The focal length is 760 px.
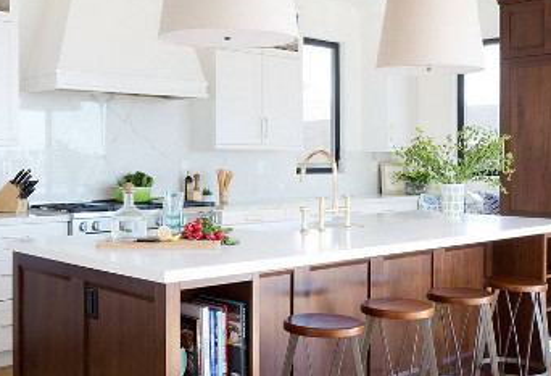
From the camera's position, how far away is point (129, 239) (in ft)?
10.3

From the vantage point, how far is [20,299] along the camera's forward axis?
3.26 m

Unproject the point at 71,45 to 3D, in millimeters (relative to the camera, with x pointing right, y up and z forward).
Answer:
(-1342, 934, 4981)

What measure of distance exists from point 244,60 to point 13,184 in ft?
7.05

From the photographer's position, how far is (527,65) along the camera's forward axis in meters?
6.18

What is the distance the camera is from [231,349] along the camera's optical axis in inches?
109

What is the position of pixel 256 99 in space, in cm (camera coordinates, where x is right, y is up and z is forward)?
(-15, 73, 624)

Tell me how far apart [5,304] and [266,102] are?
107 inches

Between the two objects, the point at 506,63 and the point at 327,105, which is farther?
the point at 327,105

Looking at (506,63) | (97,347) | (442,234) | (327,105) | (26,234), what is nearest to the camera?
(97,347)

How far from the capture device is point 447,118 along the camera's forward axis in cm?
747

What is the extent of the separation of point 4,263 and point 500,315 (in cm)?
294

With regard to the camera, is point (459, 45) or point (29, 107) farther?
point (29, 107)

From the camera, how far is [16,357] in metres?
3.32

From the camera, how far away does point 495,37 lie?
23.3 feet

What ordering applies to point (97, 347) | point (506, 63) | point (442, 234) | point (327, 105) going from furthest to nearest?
point (327, 105), point (506, 63), point (442, 234), point (97, 347)

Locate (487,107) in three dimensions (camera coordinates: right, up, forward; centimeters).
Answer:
(202, 77, 722)

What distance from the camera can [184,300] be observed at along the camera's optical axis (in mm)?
2897

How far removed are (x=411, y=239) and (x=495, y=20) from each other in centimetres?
431

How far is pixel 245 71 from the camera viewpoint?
242 inches

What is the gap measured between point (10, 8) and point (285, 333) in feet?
9.50

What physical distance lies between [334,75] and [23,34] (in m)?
3.25

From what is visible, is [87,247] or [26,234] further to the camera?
[26,234]
